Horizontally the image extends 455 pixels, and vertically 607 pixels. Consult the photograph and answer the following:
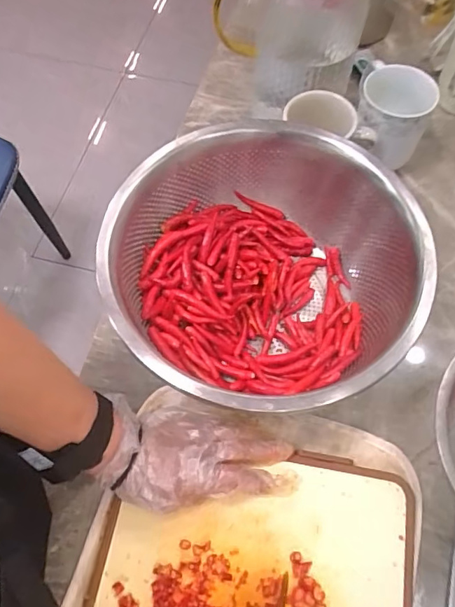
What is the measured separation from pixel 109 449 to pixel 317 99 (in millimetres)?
416

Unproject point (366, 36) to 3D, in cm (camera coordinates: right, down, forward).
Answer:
(19.3, -37.2, 68.2)

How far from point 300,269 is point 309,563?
0.293m

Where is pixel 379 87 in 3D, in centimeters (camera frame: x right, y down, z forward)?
(17.1, -24.2, 54.8)

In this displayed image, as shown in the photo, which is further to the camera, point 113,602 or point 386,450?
point 386,450

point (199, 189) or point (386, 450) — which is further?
point (199, 189)

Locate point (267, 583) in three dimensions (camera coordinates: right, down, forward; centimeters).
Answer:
(3.4, 23.4, 40.1)

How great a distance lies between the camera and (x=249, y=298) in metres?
0.505

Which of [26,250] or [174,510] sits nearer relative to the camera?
[174,510]

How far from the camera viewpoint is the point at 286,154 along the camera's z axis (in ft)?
1.639

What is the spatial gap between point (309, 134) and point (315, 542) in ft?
1.233

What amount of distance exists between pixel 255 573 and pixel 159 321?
0.239m

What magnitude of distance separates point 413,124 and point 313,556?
44.2 centimetres

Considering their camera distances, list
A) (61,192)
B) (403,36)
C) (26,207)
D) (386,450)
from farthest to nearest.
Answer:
(61,192) > (26,207) > (403,36) > (386,450)

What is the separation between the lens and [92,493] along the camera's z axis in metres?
0.449

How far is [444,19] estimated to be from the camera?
2.264 feet

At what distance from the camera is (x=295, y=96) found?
1.763 feet

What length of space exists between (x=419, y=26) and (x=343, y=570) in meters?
0.702

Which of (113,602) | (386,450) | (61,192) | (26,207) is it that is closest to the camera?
(113,602)

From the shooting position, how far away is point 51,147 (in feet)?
5.777

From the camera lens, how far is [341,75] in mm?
545

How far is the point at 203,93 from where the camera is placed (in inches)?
26.09

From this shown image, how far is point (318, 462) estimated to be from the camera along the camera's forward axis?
0.444 meters
